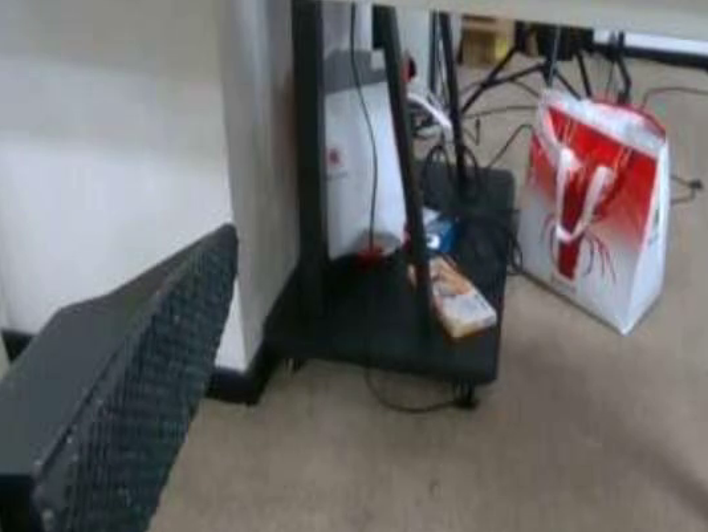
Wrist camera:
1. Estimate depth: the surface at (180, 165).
Roughly 103.2 cm from the viewpoint.
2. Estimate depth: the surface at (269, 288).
Roughly 120.4 cm from the viewpoint.
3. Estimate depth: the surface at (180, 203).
Roughly 106.2 cm from the viewpoint.
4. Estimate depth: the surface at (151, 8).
Roughly 94.3 cm from the viewpoint.
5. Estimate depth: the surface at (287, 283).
Roughly 127.6 cm from the viewpoint.
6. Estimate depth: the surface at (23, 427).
Roughly 7.7 cm from the viewpoint.
